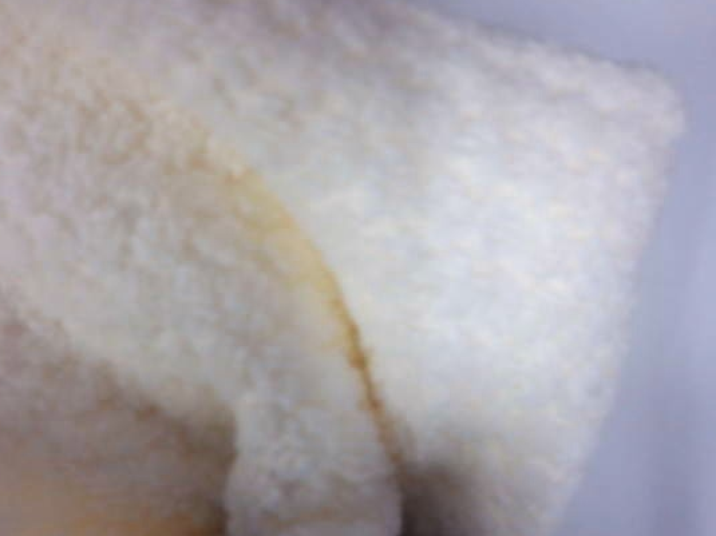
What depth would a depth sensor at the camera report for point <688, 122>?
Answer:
102 mm
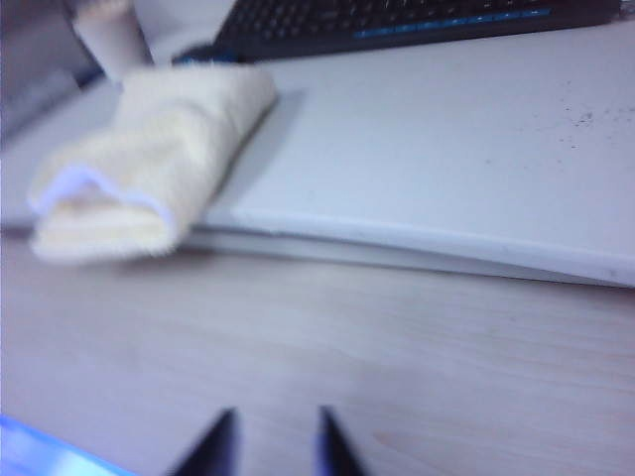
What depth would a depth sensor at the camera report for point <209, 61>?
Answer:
519 mm
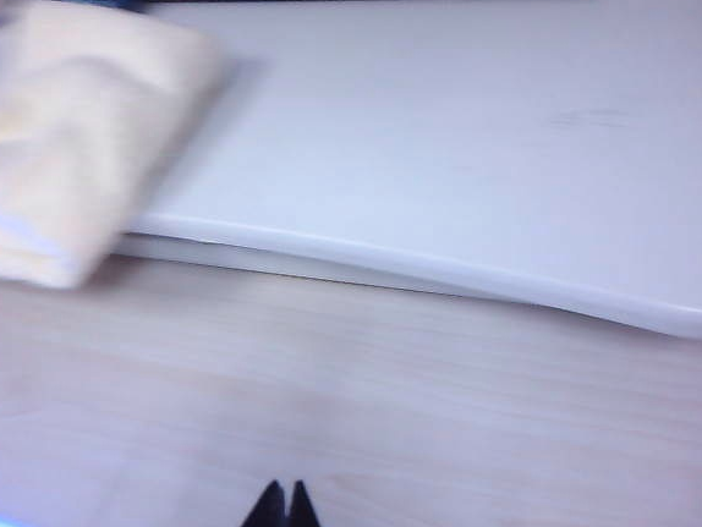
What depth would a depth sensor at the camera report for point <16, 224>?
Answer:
305 mm
